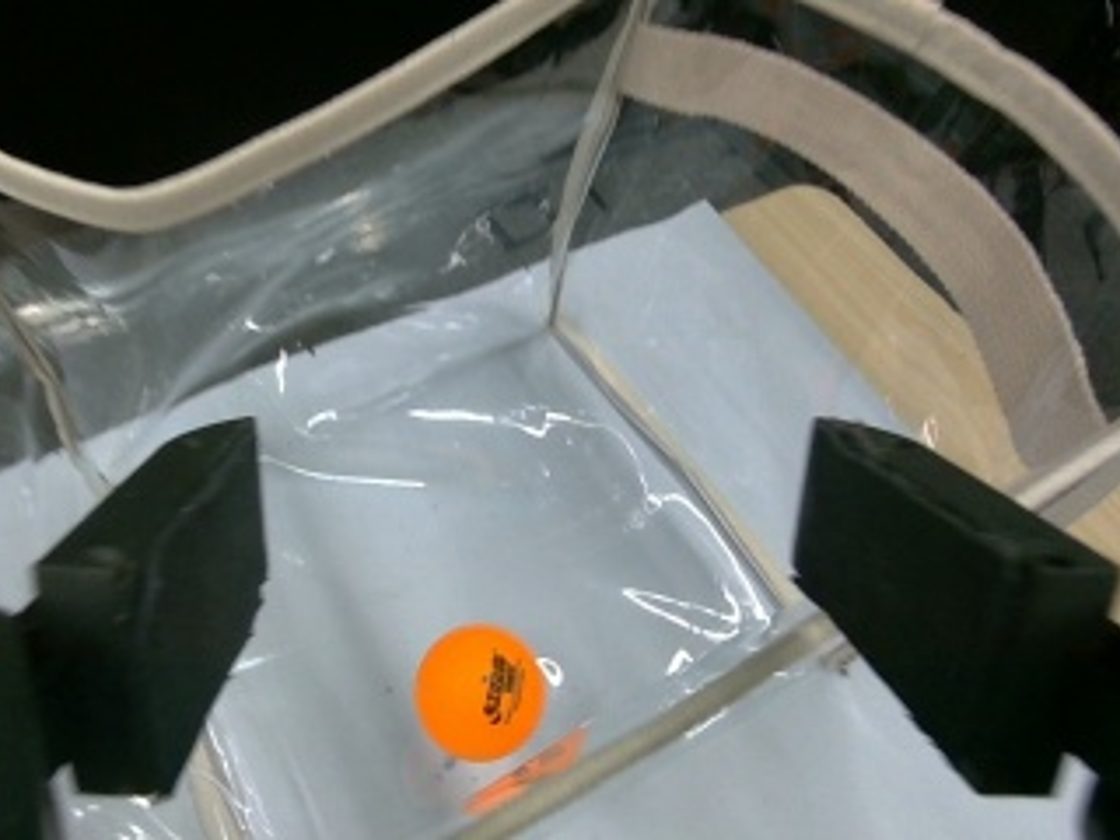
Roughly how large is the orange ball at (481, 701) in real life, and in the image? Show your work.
Actual span ≈ 5.2 cm
Opposite edges: (481, 624), (481, 761)
Span in the image = 761 − 624 = 137 px
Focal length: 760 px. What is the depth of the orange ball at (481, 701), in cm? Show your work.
Distance from the camera = focal length × actual span / span in the image = 760 × 5.2 / 137 = 28.8 cm
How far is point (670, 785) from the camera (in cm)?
28.8
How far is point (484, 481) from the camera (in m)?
0.347
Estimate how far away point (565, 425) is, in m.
0.362
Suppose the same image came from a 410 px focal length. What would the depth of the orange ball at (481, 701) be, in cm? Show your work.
Distance from the camera = focal length × actual span / span in the image = 410 × 5.2 / 137 = 15.6 cm
